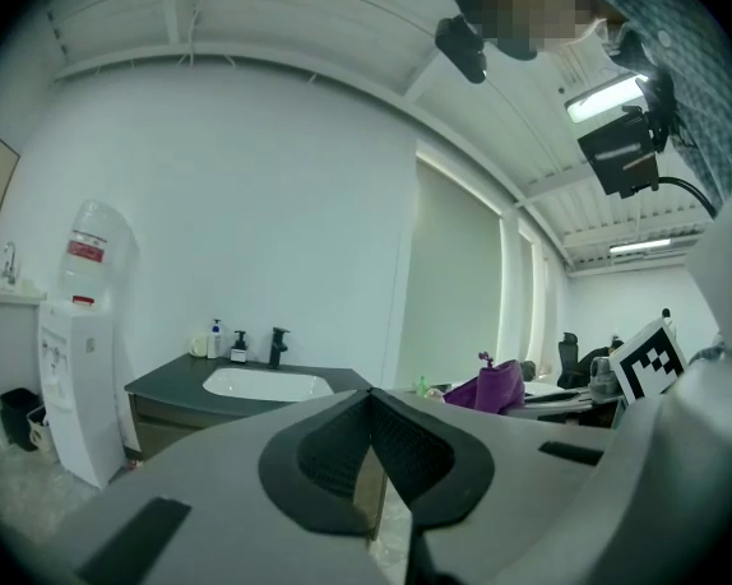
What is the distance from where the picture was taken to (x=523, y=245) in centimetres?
242.8

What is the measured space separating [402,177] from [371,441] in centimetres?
152.0

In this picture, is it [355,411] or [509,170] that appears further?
[509,170]

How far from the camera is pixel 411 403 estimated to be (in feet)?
0.294

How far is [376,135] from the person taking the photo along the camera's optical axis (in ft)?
3.959

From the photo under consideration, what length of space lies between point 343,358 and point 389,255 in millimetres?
672

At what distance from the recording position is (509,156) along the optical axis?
1.541 metres

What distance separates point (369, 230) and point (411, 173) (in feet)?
2.123

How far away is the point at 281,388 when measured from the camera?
0.712 meters

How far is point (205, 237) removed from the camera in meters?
0.750

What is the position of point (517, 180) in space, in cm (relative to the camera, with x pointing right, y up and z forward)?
(185.9, 137.7, 182.2)

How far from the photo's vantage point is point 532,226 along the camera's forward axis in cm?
236.0

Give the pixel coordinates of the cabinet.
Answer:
[177,419]

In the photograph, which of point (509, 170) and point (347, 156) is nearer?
point (347, 156)

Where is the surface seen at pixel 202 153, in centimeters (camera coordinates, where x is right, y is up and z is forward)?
(-89.9, 77.2, 72.4)

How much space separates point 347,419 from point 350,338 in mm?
975

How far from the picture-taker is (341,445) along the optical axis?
0.245ft
